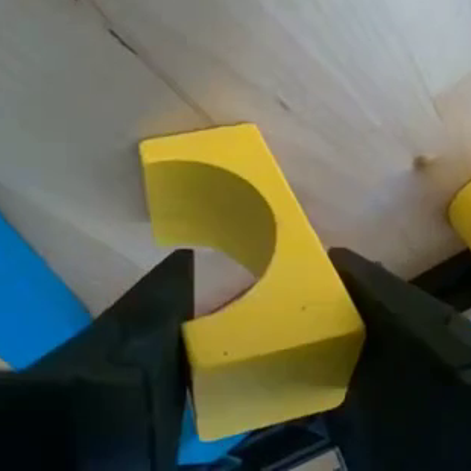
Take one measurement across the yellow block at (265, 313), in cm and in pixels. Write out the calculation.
Actual span ~ 6.7 cm
Edges: (224, 126), (289, 418)
Span in pixels = sqrt((289 - 224)**2 + (418 - 126)**2) = 299 px
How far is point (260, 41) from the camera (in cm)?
11.1
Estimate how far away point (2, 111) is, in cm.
10.9
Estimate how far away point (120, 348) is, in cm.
6.3
